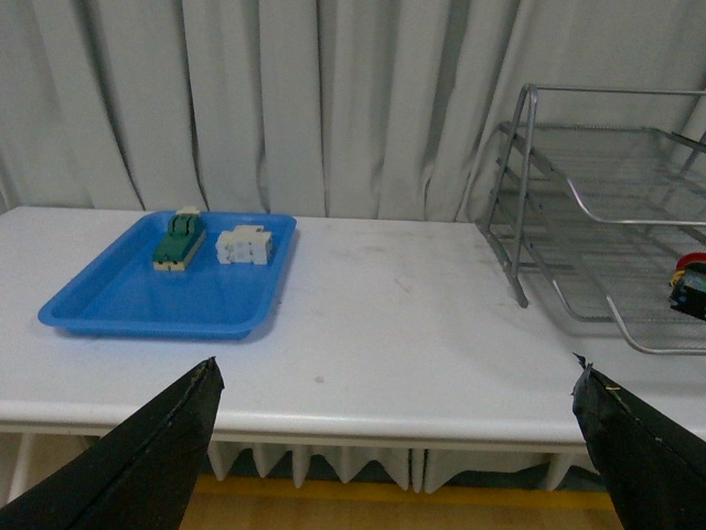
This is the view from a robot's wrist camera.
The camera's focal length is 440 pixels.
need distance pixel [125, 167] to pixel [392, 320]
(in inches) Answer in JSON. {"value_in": 22.2}
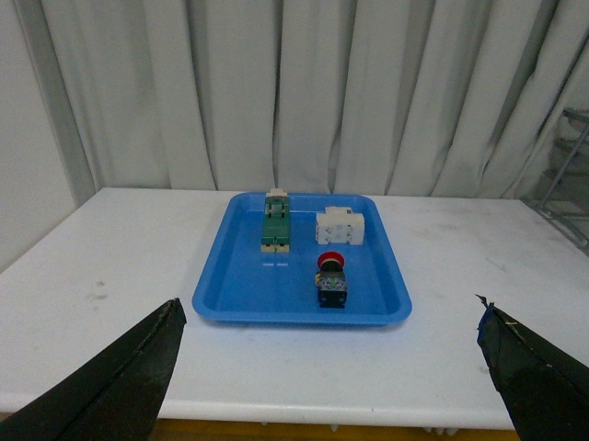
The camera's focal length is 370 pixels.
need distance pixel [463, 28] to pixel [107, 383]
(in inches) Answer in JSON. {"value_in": 27.5}
